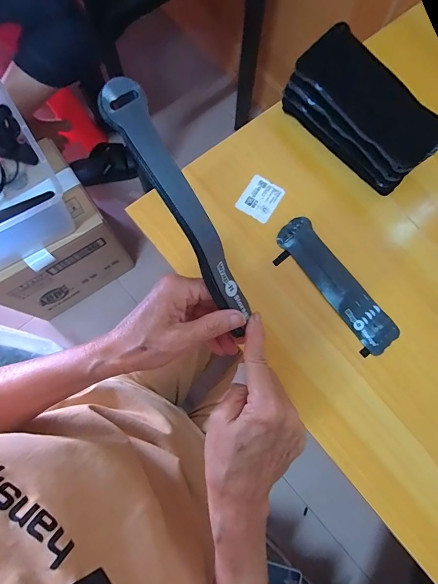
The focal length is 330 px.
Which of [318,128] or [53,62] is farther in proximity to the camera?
[53,62]

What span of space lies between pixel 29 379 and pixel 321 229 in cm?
38.0

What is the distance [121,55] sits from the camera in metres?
0.93

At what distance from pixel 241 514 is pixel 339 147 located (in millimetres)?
460

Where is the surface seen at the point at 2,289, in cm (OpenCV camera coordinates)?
(-43.1, -0.4, 68.0)

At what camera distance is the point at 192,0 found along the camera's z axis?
89.0 centimetres

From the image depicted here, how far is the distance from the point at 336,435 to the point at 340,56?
0.48 m

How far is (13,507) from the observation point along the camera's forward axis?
0.20 metres

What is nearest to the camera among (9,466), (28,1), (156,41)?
(9,466)

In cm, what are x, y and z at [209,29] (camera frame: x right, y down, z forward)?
(-2.4, -72.6, 95.9)

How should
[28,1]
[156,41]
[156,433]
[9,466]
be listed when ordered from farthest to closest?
[156,41] > [28,1] > [156,433] > [9,466]

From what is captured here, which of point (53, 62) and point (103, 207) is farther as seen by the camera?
point (103, 207)

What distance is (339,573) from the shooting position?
2.567 ft

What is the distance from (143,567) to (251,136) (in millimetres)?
502

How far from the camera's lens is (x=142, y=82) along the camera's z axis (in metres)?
1.00

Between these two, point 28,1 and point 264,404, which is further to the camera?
point 28,1

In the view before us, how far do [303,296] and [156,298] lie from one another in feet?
0.79

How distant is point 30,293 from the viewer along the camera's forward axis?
756mm

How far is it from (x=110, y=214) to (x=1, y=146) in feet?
1.34

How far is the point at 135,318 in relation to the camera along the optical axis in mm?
260

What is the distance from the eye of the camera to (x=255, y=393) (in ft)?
0.79

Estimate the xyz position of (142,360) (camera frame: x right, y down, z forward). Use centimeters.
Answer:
(-5.8, 5.2, 25.2)

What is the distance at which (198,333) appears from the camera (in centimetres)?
25.4
